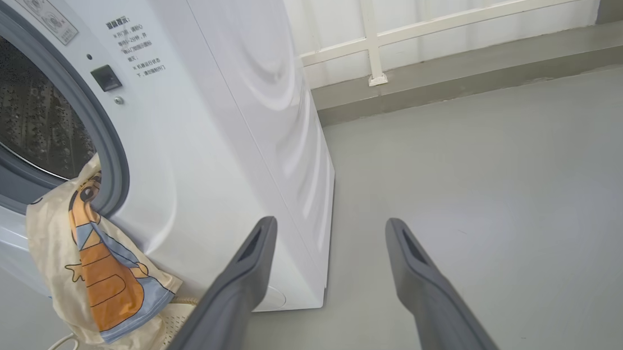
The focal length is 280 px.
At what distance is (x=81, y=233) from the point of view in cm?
35.6

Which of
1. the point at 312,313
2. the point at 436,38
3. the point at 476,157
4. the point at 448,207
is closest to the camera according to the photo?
the point at 312,313

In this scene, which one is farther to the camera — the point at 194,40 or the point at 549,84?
the point at 549,84

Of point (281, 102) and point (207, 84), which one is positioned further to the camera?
point (281, 102)

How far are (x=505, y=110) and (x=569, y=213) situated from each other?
0.38 metres

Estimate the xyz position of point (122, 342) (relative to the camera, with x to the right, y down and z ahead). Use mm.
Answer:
(-283, 252, 404)

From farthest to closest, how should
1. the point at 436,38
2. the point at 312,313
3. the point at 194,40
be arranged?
the point at 436,38 → the point at 312,313 → the point at 194,40

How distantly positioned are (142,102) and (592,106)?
0.94 m

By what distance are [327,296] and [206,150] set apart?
1.153 feet

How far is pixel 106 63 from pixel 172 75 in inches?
2.86

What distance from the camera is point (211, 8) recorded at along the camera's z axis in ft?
0.88

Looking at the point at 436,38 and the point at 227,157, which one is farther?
the point at 436,38

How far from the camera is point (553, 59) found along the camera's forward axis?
758mm

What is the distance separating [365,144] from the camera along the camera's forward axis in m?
0.82

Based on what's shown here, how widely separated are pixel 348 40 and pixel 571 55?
657mm

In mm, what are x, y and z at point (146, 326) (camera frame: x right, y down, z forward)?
(-256, 236, 421)

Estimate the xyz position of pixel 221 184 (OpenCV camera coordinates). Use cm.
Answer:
(-9.2, 1.1, 28.9)

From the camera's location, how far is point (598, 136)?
555 mm

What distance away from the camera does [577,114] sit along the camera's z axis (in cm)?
63.0

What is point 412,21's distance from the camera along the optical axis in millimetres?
881

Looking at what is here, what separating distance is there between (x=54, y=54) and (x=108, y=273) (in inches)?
10.75

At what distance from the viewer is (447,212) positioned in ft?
1.78

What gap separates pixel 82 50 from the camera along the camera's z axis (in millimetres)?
240
